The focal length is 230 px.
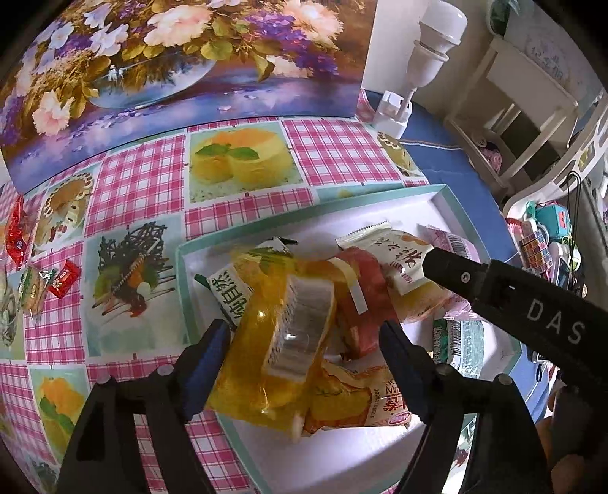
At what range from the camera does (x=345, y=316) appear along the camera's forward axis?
5.83 inches

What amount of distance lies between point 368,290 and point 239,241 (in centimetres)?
10.0

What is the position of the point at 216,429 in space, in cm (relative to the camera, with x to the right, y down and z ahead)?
(-6.3, 12.3, 13.0)

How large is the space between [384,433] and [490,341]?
0.165 metres

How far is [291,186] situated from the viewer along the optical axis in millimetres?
220

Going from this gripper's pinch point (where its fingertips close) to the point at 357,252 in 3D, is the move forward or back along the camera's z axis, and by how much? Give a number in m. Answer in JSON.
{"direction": "forward", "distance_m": 0.039}

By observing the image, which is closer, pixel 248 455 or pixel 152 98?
pixel 248 455

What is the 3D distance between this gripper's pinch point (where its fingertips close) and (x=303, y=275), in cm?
2.8

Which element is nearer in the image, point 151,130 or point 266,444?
point 266,444

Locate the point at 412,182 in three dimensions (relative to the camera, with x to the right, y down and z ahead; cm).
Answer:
(13.8, -9.8, 25.9)

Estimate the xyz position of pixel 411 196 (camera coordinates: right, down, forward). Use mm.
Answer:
(118, -70, 227)

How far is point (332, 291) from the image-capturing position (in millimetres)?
135

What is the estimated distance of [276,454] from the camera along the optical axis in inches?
5.01

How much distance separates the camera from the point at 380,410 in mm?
118

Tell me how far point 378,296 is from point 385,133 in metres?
0.268

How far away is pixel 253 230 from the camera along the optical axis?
0.557ft

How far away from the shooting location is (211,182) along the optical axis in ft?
0.680

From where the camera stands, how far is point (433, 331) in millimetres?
184

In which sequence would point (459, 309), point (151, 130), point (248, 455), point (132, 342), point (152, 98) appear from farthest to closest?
point (151, 130) > point (152, 98) > point (459, 309) > point (132, 342) > point (248, 455)

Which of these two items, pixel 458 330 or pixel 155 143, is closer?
pixel 458 330

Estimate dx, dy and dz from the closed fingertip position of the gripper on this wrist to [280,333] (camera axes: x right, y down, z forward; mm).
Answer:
(-11, 2, -15)

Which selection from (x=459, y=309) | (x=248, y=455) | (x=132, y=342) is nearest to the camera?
(x=248, y=455)

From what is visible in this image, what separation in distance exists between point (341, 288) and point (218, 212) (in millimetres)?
127

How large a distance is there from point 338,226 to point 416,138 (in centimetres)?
25.1

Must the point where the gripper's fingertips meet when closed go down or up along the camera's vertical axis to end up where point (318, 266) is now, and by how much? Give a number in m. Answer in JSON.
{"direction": "up", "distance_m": 0.031}

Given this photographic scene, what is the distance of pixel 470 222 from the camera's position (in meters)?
0.215
